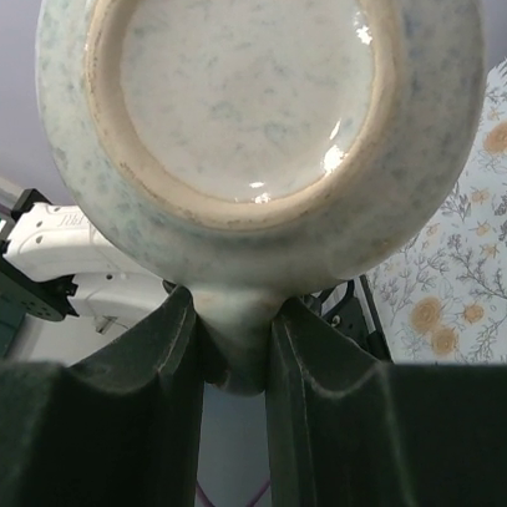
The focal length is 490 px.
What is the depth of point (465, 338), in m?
0.453
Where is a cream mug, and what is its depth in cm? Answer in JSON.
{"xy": [260, 76], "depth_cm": 8.7}
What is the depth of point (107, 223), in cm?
10.4
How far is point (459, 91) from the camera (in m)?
0.091
